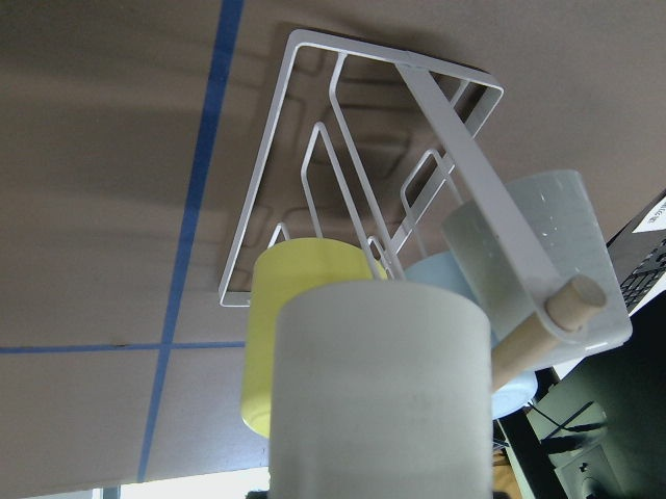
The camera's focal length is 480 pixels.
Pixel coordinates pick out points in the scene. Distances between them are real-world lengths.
distance point (326, 171) to point (65, 352): 11.2 in
depth at point (558, 400): 27.8 in
point (579, 113) z-depth: 13.1 in
point (311, 400) depth: 4.7 in
